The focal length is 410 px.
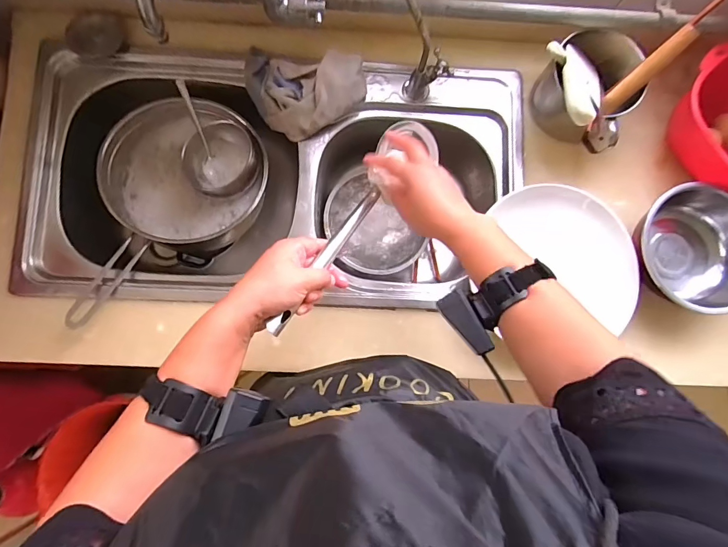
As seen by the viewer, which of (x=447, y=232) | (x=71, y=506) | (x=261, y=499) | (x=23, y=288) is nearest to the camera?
(x=261, y=499)

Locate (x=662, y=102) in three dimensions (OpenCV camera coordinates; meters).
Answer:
(0.462, -0.264, 0.634)

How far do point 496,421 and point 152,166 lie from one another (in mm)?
685

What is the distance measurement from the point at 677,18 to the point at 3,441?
4.206 ft

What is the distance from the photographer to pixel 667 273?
25.38 inches

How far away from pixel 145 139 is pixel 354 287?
0.437 m

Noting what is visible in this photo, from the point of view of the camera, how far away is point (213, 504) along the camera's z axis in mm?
212

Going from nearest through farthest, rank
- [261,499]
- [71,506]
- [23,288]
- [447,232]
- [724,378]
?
1. [261,499]
2. [71,506]
3. [447,232]
4. [23,288]
5. [724,378]

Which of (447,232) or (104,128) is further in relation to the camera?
(104,128)

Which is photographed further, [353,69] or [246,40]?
[246,40]

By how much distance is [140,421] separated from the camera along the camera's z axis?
325 millimetres

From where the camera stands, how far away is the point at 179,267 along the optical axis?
0.742 metres

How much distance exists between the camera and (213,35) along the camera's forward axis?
667 millimetres

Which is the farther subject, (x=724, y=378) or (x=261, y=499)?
(x=724, y=378)

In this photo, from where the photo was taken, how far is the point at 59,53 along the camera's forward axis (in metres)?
0.629

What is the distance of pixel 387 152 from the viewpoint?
0.538m

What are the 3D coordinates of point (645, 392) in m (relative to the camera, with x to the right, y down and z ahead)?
(0.201, 0.085, 0.292)

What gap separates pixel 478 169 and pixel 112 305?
2.058 feet

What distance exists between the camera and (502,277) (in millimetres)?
388

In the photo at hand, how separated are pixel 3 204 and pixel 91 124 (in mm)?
172

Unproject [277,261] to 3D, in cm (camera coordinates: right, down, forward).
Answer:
(-8.4, -1.2, 39.4)

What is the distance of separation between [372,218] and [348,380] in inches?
15.13

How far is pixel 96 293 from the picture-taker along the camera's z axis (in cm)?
59.0
